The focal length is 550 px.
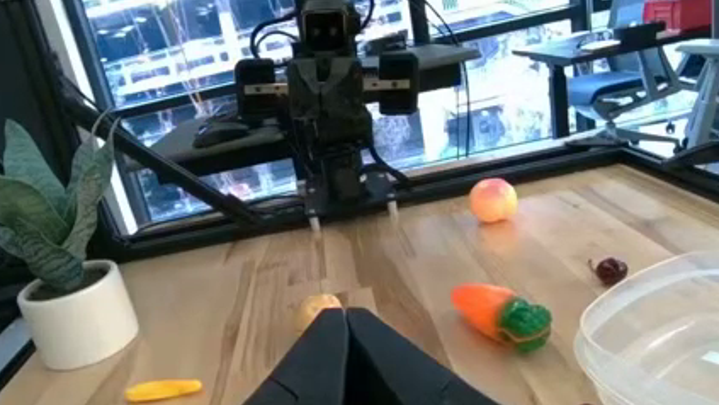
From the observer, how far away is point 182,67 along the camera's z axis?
3.13 metres

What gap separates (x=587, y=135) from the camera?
89.8 cm

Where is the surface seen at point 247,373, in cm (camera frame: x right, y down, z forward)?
(-9.1, 13.8, 43.3)

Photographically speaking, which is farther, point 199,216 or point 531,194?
point 199,216

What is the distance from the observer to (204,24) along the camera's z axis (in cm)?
308.2

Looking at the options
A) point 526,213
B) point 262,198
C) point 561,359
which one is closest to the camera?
point 561,359

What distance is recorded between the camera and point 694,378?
0.35 metres

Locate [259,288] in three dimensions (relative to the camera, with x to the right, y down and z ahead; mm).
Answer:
(-110, 93, 589)

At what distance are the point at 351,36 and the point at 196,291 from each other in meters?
0.33

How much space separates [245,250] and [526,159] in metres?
0.42

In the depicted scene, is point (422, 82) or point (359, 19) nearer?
point (359, 19)

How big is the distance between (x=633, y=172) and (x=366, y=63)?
1.239 ft

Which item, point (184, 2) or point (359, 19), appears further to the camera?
point (184, 2)

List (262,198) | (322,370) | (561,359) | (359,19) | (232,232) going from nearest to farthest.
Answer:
(322,370) → (561,359) → (359,19) → (232,232) → (262,198)

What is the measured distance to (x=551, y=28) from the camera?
323.0cm

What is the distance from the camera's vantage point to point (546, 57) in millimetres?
2748

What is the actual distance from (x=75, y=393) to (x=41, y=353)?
0.266 feet

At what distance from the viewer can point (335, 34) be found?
0.60 m

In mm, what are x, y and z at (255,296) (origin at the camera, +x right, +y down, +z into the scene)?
(-110, 99, 571)

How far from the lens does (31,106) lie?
0.69 meters

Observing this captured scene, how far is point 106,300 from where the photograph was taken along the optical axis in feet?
1.64

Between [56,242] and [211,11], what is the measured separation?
286.2 centimetres

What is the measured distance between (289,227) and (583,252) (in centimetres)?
38.0
